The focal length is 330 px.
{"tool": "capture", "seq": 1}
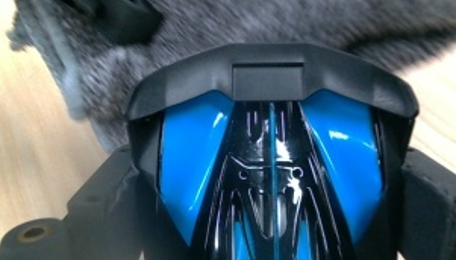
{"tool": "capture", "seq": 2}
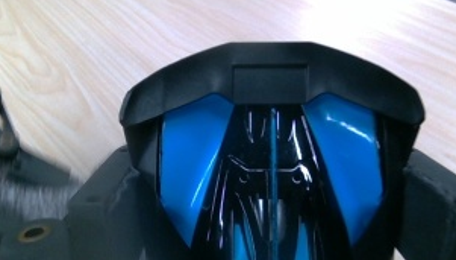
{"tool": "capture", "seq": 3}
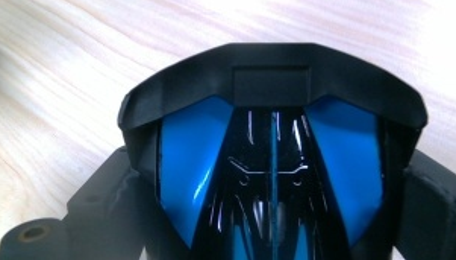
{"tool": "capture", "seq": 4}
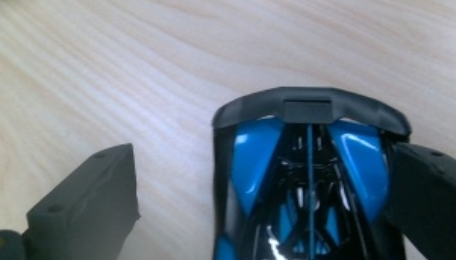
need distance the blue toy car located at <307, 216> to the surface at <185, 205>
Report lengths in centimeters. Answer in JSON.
{"answer_cm": 6.3}
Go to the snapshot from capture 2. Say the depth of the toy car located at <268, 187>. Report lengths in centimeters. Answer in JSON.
{"answer_cm": 7.9}
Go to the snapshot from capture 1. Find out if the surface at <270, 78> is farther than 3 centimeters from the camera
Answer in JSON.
{"answer": true}
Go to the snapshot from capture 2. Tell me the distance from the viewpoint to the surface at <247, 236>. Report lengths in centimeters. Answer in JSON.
{"answer_cm": 7.8}
